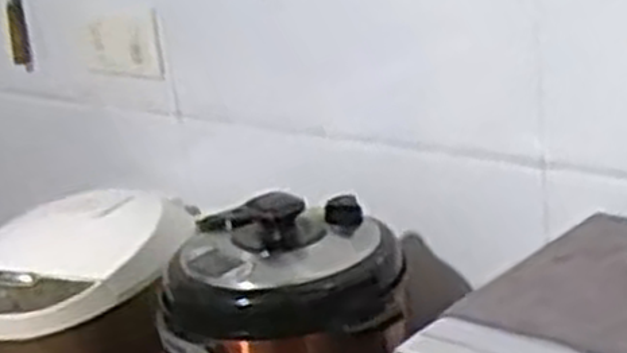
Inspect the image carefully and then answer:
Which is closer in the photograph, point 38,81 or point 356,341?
point 356,341

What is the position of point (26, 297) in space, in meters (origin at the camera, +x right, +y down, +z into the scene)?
(-0.337, 0.143, 1.287)

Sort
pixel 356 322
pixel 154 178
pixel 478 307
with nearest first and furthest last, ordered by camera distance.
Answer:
pixel 478 307, pixel 356 322, pixel 154 178

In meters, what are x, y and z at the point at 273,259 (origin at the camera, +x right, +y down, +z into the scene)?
(-0.042, 0.087, 1.120)

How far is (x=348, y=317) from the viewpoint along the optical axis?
3.466 feet

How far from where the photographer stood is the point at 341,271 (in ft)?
3.607

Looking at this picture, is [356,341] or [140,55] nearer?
[356,341]

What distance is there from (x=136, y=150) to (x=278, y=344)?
2.726 feet

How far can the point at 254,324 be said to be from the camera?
107.3 centimetres

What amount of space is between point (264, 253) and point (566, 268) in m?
0.342

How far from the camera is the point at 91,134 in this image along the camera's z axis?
185.3cm

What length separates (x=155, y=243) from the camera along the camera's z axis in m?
1.393

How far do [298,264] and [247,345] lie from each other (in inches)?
3.95

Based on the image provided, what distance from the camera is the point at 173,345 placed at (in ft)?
3.654

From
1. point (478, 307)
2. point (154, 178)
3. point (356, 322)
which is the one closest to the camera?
point (478, 307)

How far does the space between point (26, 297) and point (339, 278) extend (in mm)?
413

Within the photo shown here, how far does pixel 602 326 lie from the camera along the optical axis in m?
0.827

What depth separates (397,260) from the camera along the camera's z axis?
112.7cm

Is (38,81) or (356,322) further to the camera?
(38,81)

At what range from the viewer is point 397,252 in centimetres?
114.2

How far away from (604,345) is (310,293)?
14.26 inches

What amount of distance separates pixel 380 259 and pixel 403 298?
0.057 metres

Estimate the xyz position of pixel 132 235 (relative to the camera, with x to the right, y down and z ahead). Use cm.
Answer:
(-23.7, 7.8, 142.8)
